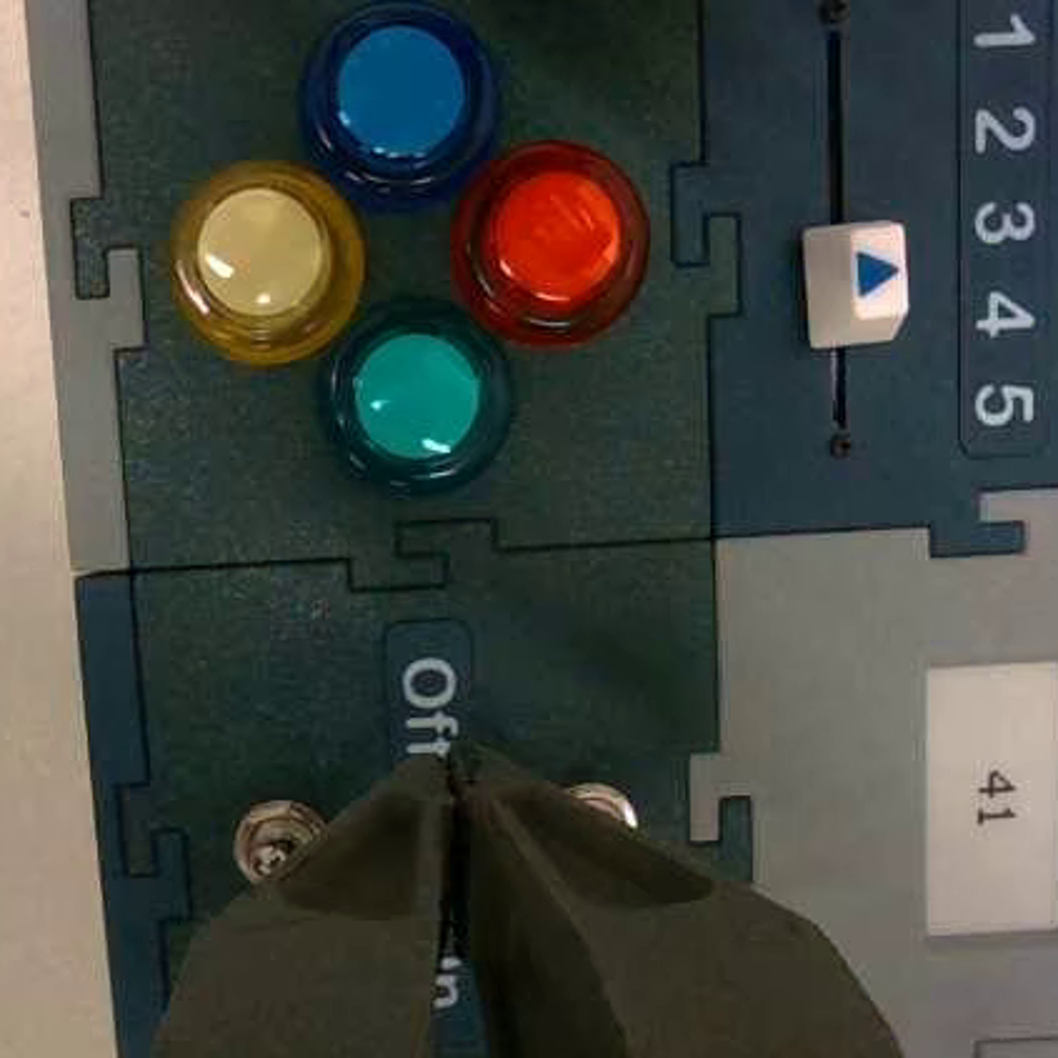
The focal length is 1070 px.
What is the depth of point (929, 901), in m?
0.189
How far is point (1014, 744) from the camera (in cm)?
18.7
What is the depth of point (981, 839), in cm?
18.8
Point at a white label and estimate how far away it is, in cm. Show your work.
Pixel: (996, 706)
Opposite edges: (995, 666), (995, 931)
Size in the image = 931 - 666 = 265 px
Physical size ≈ 4.8 cm
Depth = focal length × physical size / size in the image = 1070 × 4.8 / 265 = 19.4 cm
